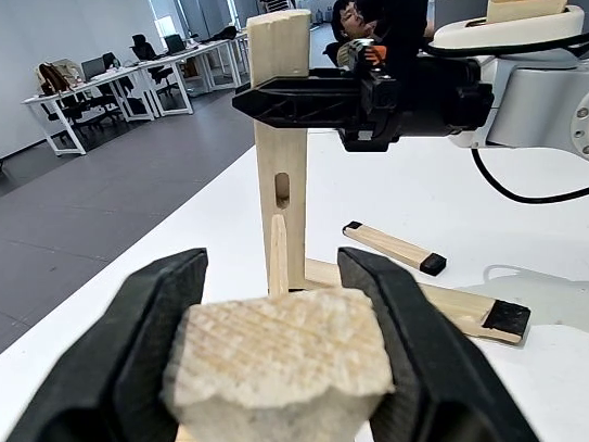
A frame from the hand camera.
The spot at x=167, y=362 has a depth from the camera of 6.9 centimeters.
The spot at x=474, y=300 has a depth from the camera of 28.9 centimeters.
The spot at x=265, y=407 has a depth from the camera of 5.8 centimeters.
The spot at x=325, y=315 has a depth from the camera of 7.4 centimeters.
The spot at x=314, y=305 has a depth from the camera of 7.6 centimeters.
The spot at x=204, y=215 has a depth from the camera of 58.9 centimeters.
